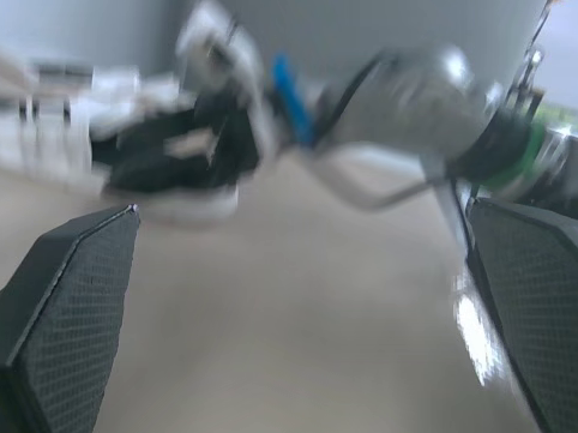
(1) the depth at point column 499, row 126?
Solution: Approx. 0.318 m.
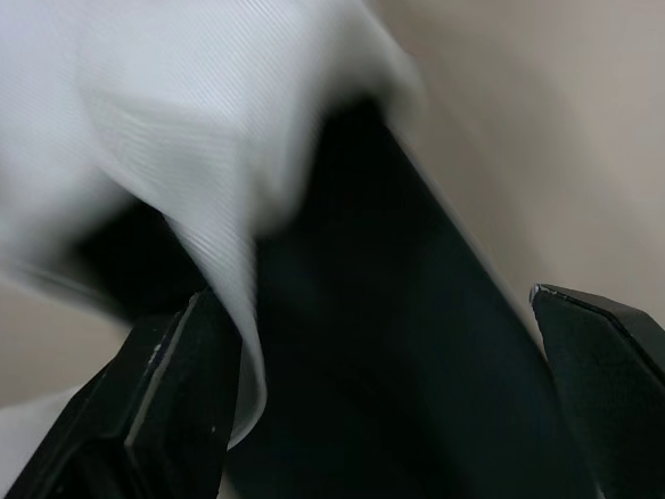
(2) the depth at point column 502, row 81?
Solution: Approx. 0.131 m.
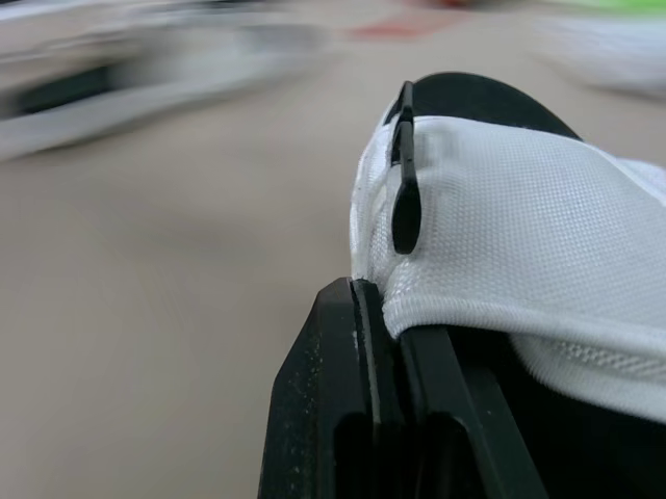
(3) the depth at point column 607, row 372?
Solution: Approx. 0.063 m.
